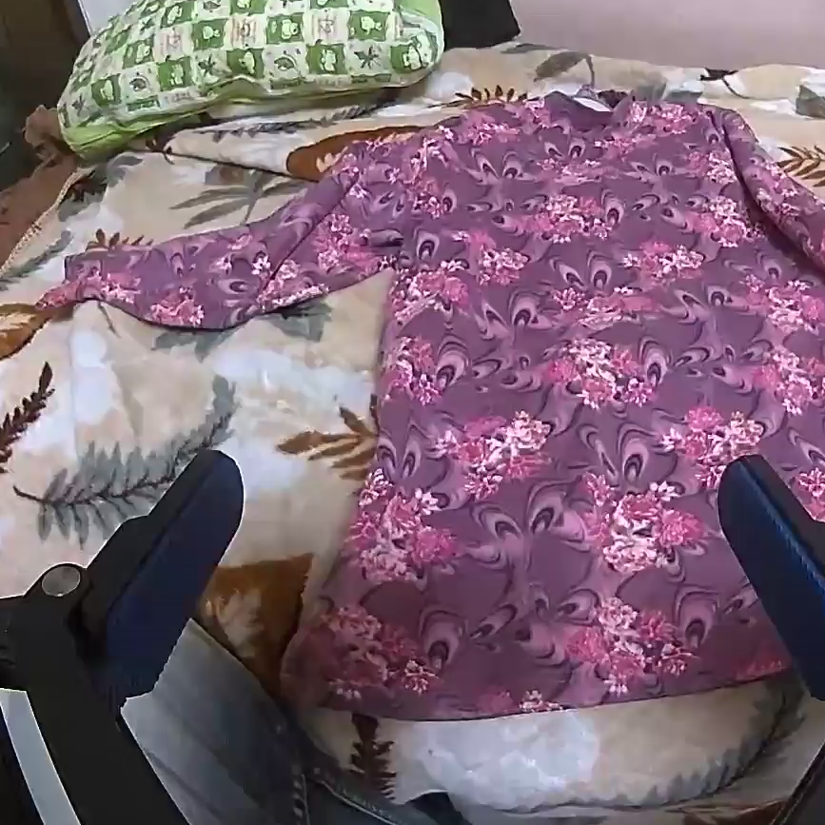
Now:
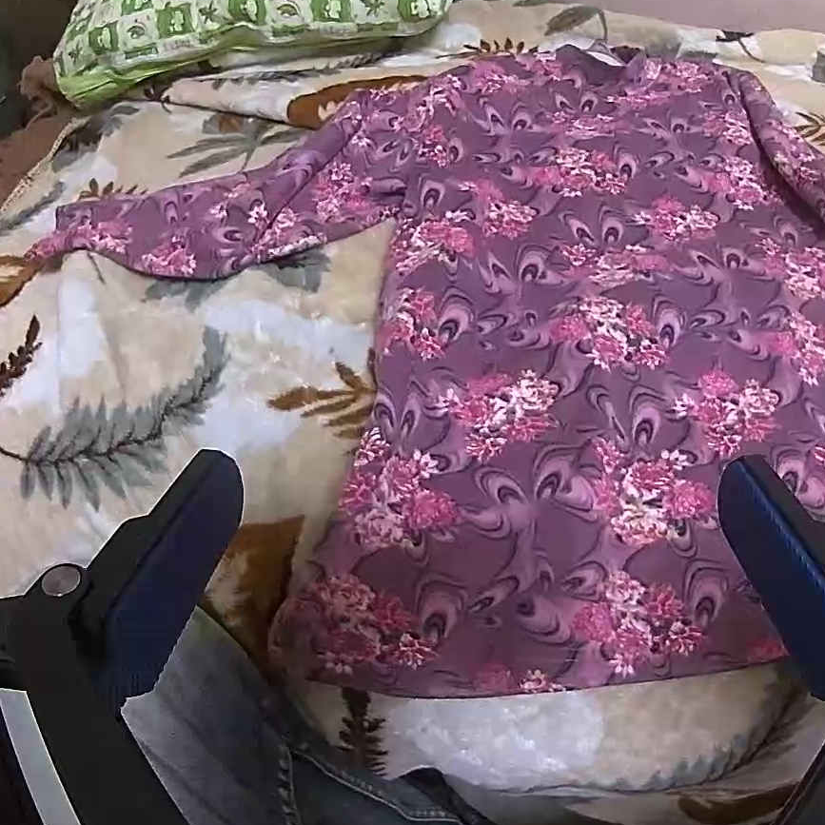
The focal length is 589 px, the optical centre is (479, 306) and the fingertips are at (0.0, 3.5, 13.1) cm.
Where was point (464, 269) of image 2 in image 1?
[460, 317]
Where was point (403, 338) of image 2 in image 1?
[403, 384]
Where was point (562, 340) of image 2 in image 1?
[553, 382]
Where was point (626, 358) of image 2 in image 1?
[615, 397]
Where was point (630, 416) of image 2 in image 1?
[619, 451]
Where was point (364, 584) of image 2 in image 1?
[371, 615]
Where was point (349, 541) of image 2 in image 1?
[356, 576]
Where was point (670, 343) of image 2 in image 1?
[657, 381]
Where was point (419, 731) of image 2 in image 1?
[425, 753]
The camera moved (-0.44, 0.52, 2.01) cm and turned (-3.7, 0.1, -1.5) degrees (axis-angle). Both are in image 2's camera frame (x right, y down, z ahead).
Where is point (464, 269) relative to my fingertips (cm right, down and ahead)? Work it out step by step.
Same point in image 1: (460, 317)
Lens distortion: small
With the camera's turn undone = (460, 317) rotated by (3.7, -0.1, 1.5) degrees = (459, 278)
Disparity in y = 278 − 269 = 9 px, too small to triangulate
Depth ≈ 36.6 cm
Right of the camera = (x − centre x) × depth / focal length = (464 − 479) × 36.6 / 589 = -0.9 cm
Down from the camera = (y − centre y) × depth / focal length = (269 − 306) × 36.6 / 589 = -2.3 cm
Offset = (right, down, depth) − fingertips = (-0.9, -2.3, 36.6) − (0.0, 3.5, 13.1) = (-0.9, -5.8, 23.5) cm
Is that point where the fingertips would close? no
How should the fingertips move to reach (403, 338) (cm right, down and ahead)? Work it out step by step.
Same point in image 1: (403, 384)
Lens distortion: small
With the camera's turn undone = (403, 384) rotated by (3.7, -0.1, 1.5) degrees = (401, 344)
Disparity in y = 344 − 338 = 6 px, too small to triangulate
Depth ≈ 31.7 cm
Right of the camera = (x − centre x) × depth / focal length = (403 − 479) × 31.7 / 589 = -4.1 cm
Down from the camera = (y − centre y) × depth / focal length = (338 − 306) × 31.7 / 589 = 1.7 cm
Offset = (right, down, depth) − fingertips = (-4.1, 1.7, 31.7) − (0.0, 3.5, 13.1) = (-4.1, -1.8, 18.6) cm
Is that point where the fingertips would close? no
